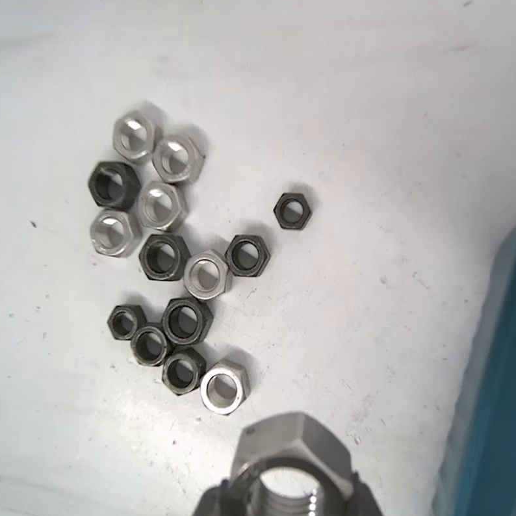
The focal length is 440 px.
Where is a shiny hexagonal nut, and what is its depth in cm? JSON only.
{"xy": [162, 208], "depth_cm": 24.3}
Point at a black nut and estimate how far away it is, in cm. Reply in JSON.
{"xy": [114, 184], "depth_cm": 24.6}
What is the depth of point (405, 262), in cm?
22.4
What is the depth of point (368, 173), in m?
0.227
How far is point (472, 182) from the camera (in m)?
0.220
